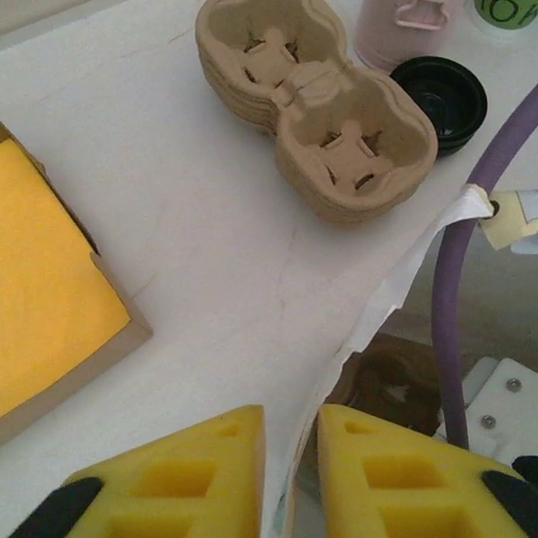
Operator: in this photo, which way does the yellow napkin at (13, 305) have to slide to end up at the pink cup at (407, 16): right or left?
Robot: right
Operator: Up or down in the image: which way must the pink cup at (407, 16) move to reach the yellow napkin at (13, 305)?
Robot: down
